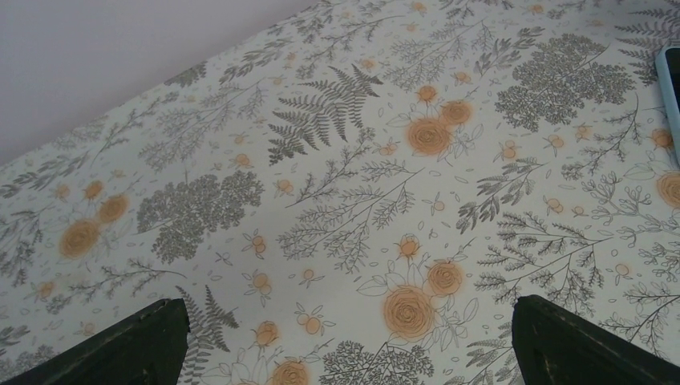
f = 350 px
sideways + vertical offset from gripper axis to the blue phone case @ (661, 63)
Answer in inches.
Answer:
12.5 in to the right, 1.6 in up
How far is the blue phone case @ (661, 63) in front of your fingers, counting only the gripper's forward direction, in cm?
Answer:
~30.3 cm
